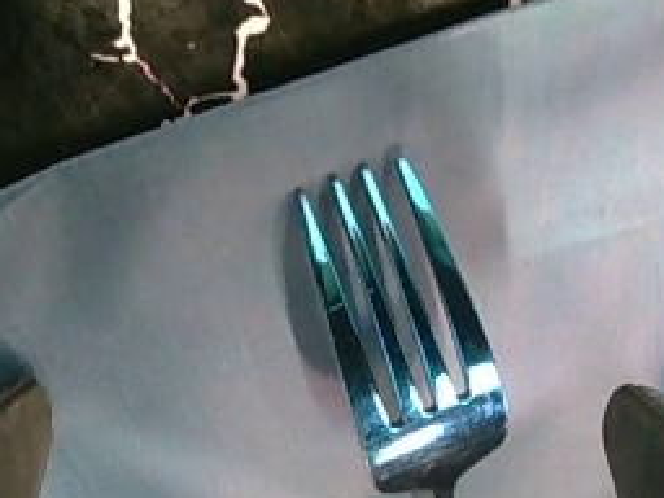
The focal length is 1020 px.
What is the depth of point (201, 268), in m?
0.145
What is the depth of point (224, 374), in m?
0.161
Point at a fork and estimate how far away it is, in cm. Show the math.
Pixel: (444, 429)
Edges: (371, 476), (505, 434)
Span in pixels = sqrt((505 - 371)**2 + (476 - 434)**2) = 140 px
Real span ~ 2.3 cm
Distance = focal length * real span / span in pixels = 1020 * 2.3 / 140 = 16.8 cm
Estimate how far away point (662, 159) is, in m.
0.161
